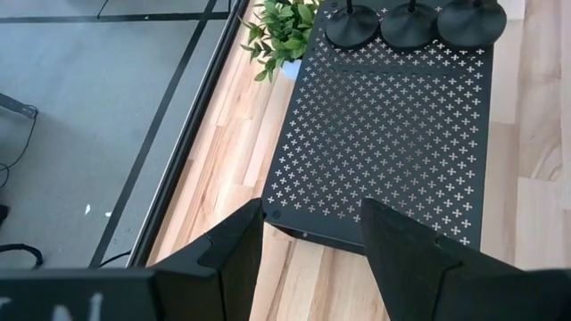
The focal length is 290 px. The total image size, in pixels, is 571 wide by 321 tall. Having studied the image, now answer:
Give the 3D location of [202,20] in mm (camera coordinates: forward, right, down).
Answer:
(2016, -596, -1002)

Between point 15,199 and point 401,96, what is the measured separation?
8.072 ft

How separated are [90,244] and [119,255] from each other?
0.222 meters

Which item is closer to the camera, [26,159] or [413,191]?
[413,191]

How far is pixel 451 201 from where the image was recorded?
26.6cm

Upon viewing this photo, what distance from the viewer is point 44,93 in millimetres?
2209

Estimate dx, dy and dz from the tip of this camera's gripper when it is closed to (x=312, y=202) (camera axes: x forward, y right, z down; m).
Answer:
(0.194, 0.016, 0.022)

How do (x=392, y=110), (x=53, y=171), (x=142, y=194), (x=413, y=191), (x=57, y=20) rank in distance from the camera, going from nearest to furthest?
(x=413, y=191) → (x=392, y=110) → (x=142, y=194) → (x=53, y=171) → (x=57, y=20)

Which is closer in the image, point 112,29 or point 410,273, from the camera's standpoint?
point 410,273

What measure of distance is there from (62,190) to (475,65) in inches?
86.31

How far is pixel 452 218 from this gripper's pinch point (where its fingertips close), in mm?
208

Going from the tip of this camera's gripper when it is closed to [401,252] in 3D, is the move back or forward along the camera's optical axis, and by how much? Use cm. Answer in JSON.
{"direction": "back", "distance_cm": 3.4}

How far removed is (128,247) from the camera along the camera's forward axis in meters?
1.503

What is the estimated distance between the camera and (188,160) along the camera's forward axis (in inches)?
21.29

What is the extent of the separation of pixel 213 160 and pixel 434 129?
367 mm

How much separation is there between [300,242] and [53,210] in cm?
195.8

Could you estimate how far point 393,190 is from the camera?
285 millimetres

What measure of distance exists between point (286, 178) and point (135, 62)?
85.47 inches

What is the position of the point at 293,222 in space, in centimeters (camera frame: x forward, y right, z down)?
(30.1, 0.6, 6.2)

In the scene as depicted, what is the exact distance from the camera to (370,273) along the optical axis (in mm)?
386

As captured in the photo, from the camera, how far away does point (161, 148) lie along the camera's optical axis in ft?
5.549

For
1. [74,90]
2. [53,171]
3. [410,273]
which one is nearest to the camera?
[410,273]

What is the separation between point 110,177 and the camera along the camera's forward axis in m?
1.713

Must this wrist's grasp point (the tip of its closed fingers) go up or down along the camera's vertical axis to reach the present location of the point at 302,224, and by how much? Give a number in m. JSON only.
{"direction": "down", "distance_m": 0.044}

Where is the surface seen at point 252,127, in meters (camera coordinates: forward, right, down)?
(0.527, -0.063, -0.064)

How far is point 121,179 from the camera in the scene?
1.687m

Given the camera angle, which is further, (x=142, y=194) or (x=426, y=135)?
(x=142, y=194)
